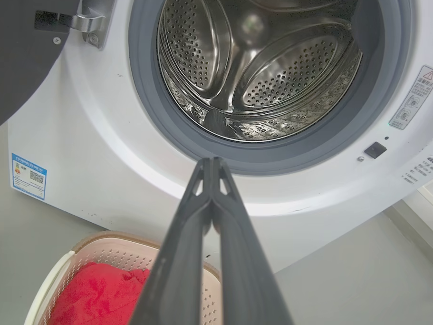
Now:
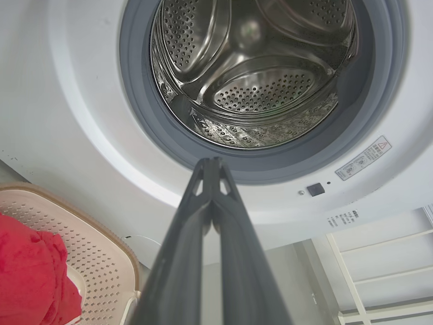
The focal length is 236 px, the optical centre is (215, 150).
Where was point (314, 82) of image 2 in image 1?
[338, 43]
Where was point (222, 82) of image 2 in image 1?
[245, 82]
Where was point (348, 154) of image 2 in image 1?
[394, 100]
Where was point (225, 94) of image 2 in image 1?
[252, 93]
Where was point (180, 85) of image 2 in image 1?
[208, 102]
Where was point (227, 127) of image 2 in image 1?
[266, 122]
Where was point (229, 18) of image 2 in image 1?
[228, 23]
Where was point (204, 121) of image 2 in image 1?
[241, 126]
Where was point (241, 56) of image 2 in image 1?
[253, 52]
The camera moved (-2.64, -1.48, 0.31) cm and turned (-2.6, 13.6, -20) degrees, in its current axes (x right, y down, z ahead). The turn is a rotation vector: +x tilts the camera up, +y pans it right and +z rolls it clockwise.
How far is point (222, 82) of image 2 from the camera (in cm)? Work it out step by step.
In image 1: (245, 82)
Lens distortion: small
Corrected for the turn = (245, 82) rotated by (2.6, -13.6, 20) degrees = (213, 76)
Parallax in x = 213 - 222 = -9 px, too small to triangulate
Estimated depth ~ 70.3 cm
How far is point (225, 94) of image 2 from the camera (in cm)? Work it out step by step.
In image 1: (252, 93)
Lens distortion: small
Corrected for the turn = (252, 93) rotated by (2.6, -13.6, 20) degrees = (216, 89)
Parallax in x = 216 - 225 = -9 px, too small to triangulate
Estimated depth ~ 72.6 cm
